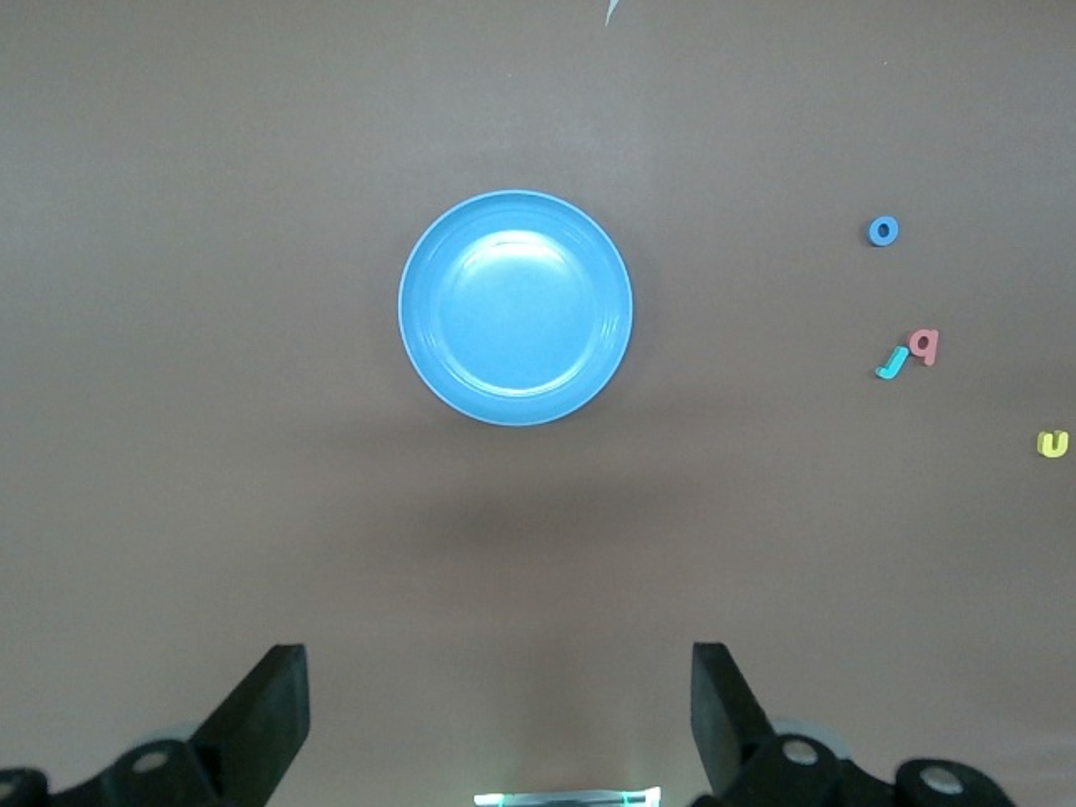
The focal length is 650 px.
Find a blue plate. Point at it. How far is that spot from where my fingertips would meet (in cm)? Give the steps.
Where the fingertips would meet: at (502, 657), depth ≈ 16.4 cm
Blue plate: at (513, 286), depth ≈ 56.2 cm
Ahead = object depth − fingertip depth = 56.2 − 16.4 = 39.8 cm
Right of the fingertips ≈ -1.5 cm
Down from the fingertips ≈ -16.9 cm
Total distance = √(ahead² + right² + down²) = √(39.8² + (-1.5)² + (-16.9)²) = 43.3 cm
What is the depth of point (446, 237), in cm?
55.0
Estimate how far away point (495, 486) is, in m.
0.607
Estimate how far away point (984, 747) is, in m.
0.680
